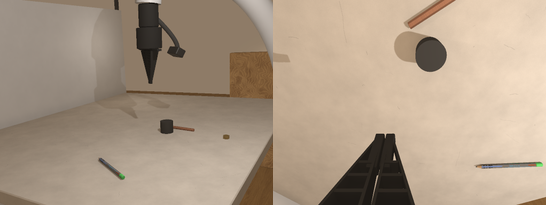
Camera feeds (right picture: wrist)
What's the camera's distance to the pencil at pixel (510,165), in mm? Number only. 320
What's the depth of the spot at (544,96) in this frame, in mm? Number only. 244
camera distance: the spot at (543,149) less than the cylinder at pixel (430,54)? nope
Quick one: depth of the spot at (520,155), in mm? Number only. 313
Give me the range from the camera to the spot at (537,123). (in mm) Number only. 271
